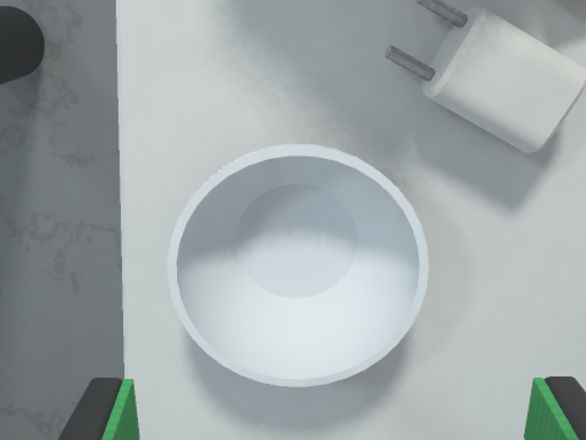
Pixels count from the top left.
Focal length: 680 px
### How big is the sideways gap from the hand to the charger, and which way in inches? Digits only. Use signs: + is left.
-2.1

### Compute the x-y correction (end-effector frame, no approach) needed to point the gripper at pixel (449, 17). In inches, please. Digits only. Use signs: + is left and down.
-1.6, -2.9

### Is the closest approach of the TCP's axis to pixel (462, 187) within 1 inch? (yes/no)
no

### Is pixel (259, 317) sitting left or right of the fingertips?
left

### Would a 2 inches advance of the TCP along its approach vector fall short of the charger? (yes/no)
yes

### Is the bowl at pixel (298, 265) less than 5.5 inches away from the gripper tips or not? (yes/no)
yes

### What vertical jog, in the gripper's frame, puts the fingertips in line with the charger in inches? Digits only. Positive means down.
-2.3

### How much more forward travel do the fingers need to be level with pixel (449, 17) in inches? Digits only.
3.8

